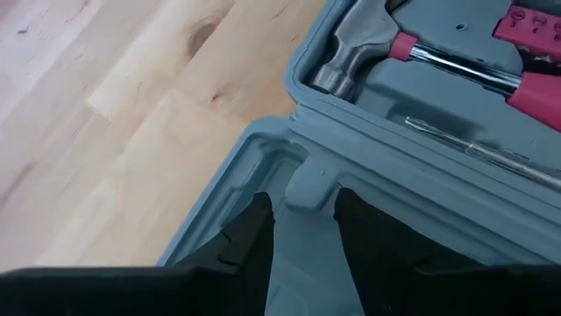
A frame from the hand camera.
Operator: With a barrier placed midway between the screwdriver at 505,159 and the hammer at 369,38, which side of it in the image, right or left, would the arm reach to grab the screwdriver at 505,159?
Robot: Right
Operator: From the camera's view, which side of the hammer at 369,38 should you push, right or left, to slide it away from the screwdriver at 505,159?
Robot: Right
